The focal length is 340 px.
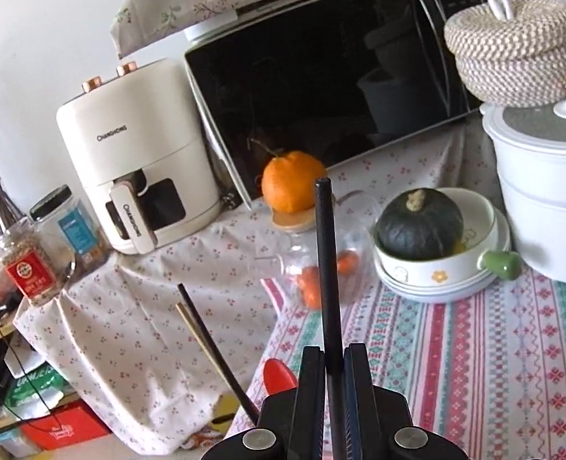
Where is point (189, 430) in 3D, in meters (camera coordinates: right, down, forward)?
(-0.188, 0.376, 0.699)

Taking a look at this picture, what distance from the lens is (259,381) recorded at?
46.8cm

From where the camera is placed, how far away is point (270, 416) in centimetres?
8.4

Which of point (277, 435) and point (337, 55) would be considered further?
point (337, 55)

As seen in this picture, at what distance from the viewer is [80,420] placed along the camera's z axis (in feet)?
2.905

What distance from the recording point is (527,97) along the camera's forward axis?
15.05 inches

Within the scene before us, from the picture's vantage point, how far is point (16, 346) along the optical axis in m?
0.792

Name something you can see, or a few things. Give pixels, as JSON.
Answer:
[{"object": "black chopstick", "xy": [329, 316]}]

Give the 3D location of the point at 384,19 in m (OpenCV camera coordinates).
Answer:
(0.140, -0.312, 0.531)

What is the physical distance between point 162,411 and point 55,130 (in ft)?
2.202

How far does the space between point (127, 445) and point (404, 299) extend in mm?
800

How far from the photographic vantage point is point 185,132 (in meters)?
0.660

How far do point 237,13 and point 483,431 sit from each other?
0.570 m

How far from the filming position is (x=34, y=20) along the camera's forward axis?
73.5 cm

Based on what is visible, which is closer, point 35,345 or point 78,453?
point 35,345

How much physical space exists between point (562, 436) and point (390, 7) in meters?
0.580

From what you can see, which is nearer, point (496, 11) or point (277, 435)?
point (277, 435)

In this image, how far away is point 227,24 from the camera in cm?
50.3
